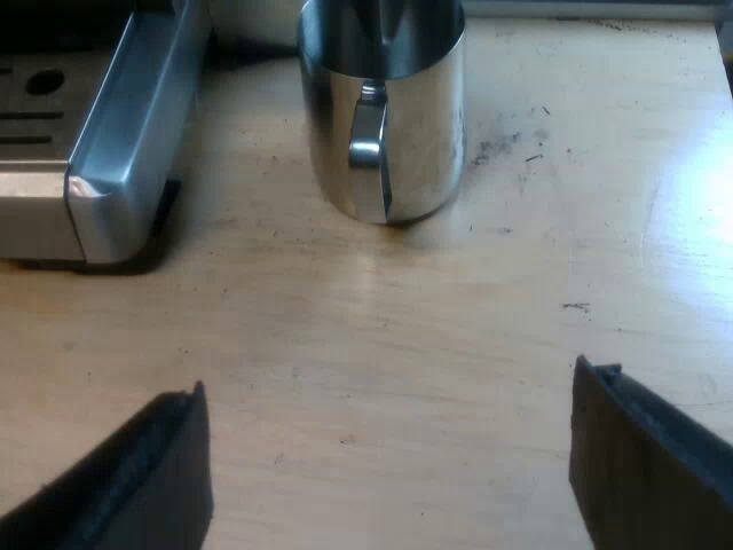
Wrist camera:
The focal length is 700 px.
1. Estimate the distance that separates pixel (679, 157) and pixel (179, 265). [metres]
0.256 metres
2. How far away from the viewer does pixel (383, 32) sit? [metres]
0.336 metres
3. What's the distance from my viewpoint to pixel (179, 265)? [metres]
0.338 metres
